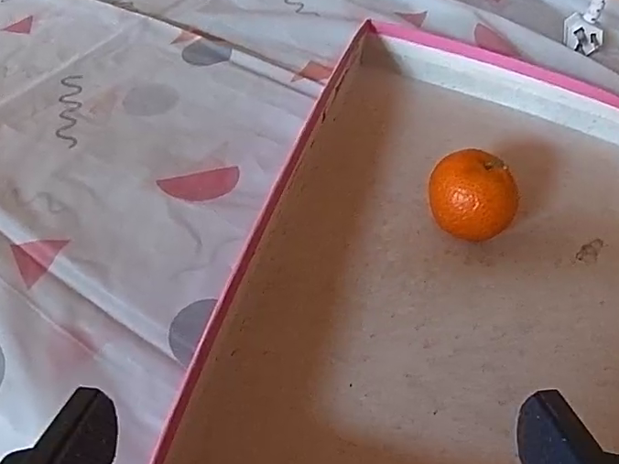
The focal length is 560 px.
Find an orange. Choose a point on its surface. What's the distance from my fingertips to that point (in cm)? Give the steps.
Where the fingertips would meet: at (313, 384), depth ≈ 13.1 cm
Orange: at (470, 188), depth ≈ 22.2 cm
Ahead = object depth − fingertip depth = 22.2 − 13.1 = 9.1 cm
Right of the fingertips ≈ 6.3 cm
Down from the fingertips ≈ -5.5 cm
Straight-line distance = √(ahead² + right² + down²) = √(9.1² + 6.3² + (-5.5)²) = 12.4 cm
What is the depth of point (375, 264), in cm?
22.9
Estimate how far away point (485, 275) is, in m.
0.232
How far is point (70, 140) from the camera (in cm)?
26.3
